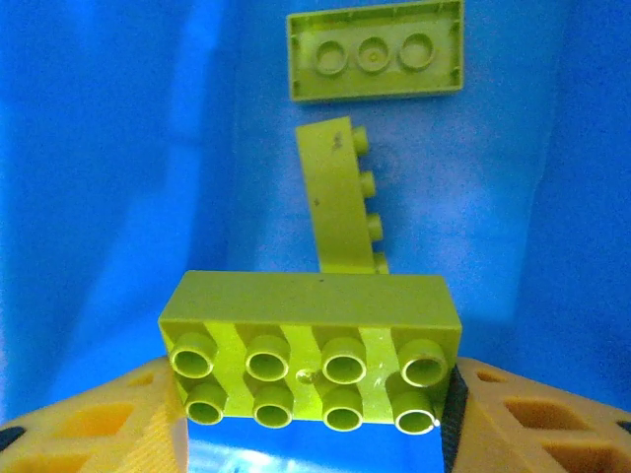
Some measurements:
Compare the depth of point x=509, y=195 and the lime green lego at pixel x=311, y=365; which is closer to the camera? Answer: The nearer one is the lime green lego at pixel x=311, y=365.
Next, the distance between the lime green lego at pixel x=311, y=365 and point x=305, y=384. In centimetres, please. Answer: My estimate is 0.7 centimetres.
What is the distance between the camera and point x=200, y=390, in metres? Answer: It's about 0.088 metres away.
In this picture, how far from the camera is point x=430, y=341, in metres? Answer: Somewhere near 0.077 metres.
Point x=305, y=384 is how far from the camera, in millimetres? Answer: 88 millimetres.
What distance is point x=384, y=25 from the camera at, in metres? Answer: Approximately 0.147 metres.
